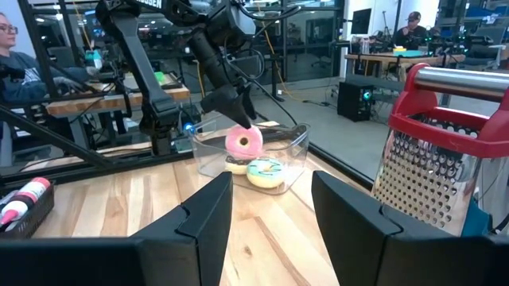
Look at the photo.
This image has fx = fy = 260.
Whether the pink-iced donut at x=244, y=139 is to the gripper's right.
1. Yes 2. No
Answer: 2
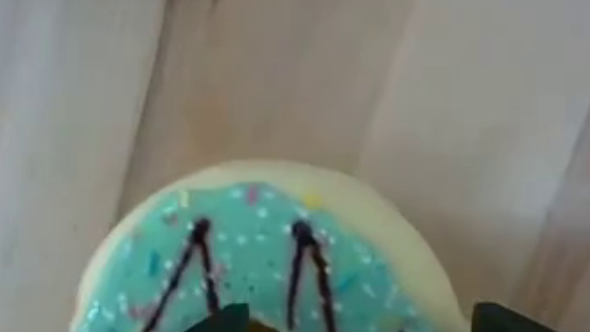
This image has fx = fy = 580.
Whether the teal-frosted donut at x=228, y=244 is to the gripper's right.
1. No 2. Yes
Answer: 1
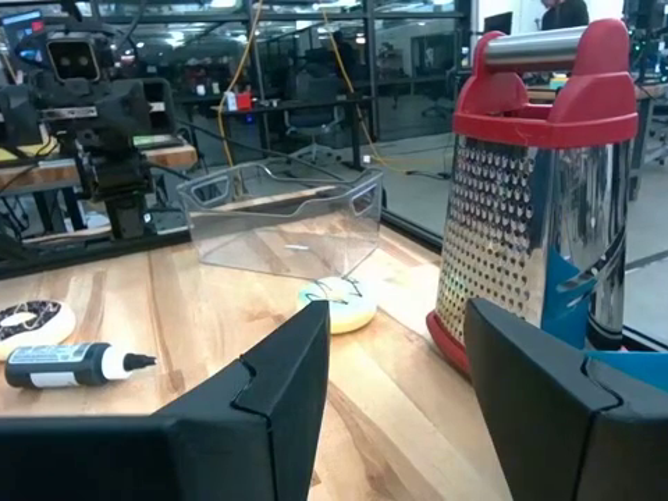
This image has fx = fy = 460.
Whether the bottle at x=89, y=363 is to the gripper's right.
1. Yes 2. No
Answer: 2
